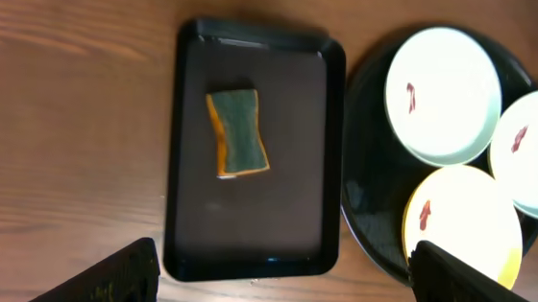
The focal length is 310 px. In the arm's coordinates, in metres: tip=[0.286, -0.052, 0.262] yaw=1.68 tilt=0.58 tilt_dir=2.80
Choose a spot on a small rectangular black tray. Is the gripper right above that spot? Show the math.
Small rectangular black tray: pixel (254, 222)
Where the gripper would land: (217, 188)
Gap right in the image ≈ 0.042 m
Gap up in the image ≈ -0.040 m
Image right, in the arm's axes = (cos(yaw), sin(yaw)) = (cos(1.68), sin(1.68)) = (-0.109, 0.994)
Image up, in the arm's axes = (-sin(yaw), cos(yaw)) = (-0.994, -0.109)
Move = gap right * image right + gap up * image up = 0.042 * (-0.109, 0.994) + (-0.040) * (-0.994, -0.109) = (0.035, 0.046) m
Target = tip + move = (0.286, -0.052) + (0.035, 0.046) = (0.321, -0.006) m
Length of the move = sqrt(0.035^2 + 0.046^2) = 0.058 m
Lined up (within 0.02 m)? 0.058 >= 0.02, so no
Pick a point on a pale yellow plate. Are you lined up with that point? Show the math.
Pale yellow plate: pixel (467, 220)
Where the gripper would land: (217, 188)
Gap right in the image ≈ 0.334 m
Gap up in the image ≈ -0.048 m
Image right, in the arm's axes = (cos(yaw), sin(yaw)) = (cos(1.68), sin(1.68)) = (-0.109, 0.994)
Image up, in the arm's axes = (-sin(yaw), cos(yaw)) = (-0.994, -0.109)
Move = gap right * image right + gap up * image up = 0.334 * (-0.109, 0.994) + (-0.048) * (-0.994, -0.109) = (0.011, 0.337) m
Target = tip + move = (0.286, -0.052) + (0.011, 0.337) = (0.297, 0.285) m
Length of the move = sqrt(0.011^2 + 0.337^2) = 0.337 m
Lined up (within 0.02 m)? 0.337 >= 0.02, so no
